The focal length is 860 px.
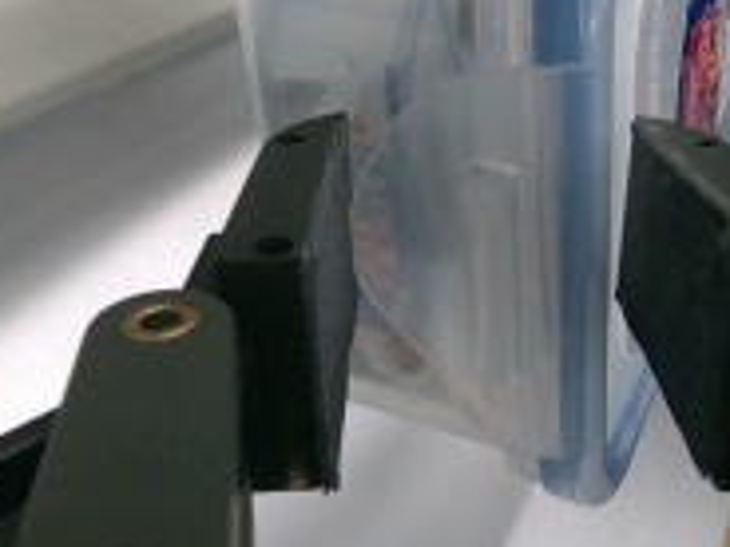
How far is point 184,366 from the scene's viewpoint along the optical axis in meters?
0.070

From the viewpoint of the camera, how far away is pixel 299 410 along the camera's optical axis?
0.085 m

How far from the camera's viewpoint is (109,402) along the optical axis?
0.066 metres

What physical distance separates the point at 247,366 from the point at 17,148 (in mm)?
203

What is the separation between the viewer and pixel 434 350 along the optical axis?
144 mm

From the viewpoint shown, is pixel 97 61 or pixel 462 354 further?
pixel 97 61

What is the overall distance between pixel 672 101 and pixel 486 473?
0.162 m

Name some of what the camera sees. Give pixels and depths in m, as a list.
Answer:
- container [525,112]: 0.105 m

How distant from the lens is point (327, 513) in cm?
24.3

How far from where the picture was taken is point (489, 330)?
131 mm

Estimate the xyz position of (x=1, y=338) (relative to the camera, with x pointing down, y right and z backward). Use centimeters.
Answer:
(1.6, -9.1, -22.6)

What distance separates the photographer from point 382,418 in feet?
0.887

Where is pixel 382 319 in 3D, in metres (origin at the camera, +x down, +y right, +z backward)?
(0.008, 0.003, -0.148)

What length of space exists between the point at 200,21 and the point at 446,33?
8.53 inches

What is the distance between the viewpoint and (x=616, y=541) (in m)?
0.290

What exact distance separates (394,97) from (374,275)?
0.115 feet

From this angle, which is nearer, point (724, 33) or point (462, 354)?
point (462, 354)
